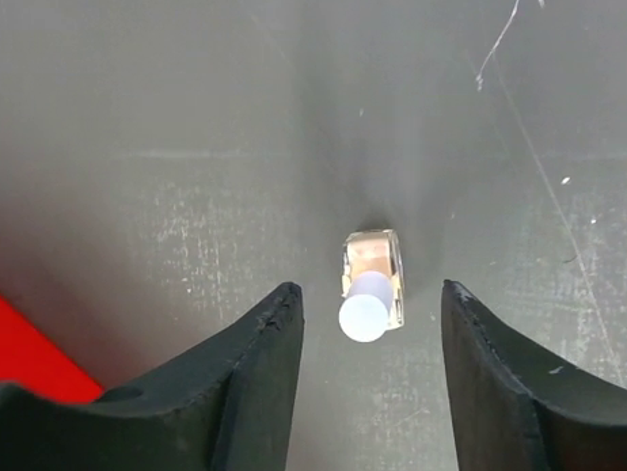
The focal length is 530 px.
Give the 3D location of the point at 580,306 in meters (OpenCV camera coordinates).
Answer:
(0.112, 0.030, 0.213)

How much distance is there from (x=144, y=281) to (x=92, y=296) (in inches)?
1.05

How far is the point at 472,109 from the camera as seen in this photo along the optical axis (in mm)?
207

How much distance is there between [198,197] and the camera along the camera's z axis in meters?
0.235

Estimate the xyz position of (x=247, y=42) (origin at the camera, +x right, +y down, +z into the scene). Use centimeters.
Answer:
(-2.7, -7.9, 21.9)

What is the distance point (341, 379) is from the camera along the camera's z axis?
23.8 centimetres

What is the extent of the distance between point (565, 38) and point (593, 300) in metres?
0.107

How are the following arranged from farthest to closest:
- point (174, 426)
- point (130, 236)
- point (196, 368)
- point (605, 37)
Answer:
point (130, 236) > point (605, 37) > point (196, 368) > point (174, 426)

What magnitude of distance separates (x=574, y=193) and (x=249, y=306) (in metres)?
0.146

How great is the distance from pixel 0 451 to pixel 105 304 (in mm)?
226

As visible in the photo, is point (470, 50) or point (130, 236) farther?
point (130, 236)

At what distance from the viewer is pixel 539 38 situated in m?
0.197

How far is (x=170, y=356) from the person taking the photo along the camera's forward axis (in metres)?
0.251

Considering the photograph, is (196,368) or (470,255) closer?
(196,368)

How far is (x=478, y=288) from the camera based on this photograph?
0.219m

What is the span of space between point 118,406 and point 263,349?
34 millimetres

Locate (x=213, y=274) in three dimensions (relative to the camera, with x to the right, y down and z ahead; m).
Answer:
(-0.043, 0.017, 0.240)

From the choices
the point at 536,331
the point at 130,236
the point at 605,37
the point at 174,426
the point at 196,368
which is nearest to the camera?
the point at 174,426

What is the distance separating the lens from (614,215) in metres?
0.204

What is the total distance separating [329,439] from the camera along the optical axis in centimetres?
24.4

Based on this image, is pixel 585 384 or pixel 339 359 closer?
pixel 585 384

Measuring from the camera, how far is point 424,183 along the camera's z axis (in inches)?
8.49

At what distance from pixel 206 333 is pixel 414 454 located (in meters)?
0.109
